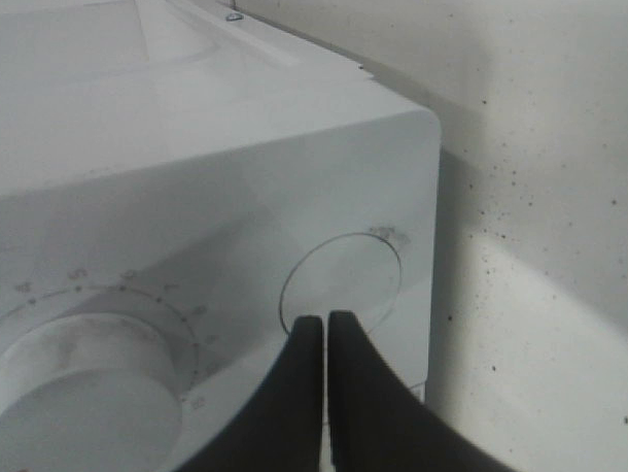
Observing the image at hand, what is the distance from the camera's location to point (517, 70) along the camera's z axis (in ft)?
0.41

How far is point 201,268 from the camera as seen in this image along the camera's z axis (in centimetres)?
11.2

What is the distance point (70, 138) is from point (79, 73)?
56 mm

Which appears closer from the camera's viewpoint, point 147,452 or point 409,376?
point 147,452

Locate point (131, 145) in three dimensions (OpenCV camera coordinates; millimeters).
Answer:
(-38, -19, 108)

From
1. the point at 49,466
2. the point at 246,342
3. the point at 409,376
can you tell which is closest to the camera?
the point at 49,466

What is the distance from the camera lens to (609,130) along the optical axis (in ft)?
0.34

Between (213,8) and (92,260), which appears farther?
(213,8)

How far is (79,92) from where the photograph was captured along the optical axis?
14.0 cm

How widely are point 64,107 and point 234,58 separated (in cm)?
6.5

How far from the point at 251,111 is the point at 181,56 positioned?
6.7 cm

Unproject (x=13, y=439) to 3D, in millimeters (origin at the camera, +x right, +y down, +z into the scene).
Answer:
(-53, 36, 93)

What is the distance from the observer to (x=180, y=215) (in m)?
0.11

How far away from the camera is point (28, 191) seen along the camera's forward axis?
0.09 metres

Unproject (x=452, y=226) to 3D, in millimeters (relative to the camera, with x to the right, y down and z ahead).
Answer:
(44, -3, 163)

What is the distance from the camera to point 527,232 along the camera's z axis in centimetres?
13.4

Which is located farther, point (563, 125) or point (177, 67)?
point (177, 67)

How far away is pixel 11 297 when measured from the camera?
97 millimetres

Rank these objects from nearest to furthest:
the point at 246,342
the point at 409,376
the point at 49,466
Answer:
the point at 49,466, the point at 246,342, the point at 409,376

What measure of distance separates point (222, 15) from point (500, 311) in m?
0.19

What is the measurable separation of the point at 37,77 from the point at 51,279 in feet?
0.27

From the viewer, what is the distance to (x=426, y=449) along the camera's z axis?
0.227 feet

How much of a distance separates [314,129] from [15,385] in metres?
0.08
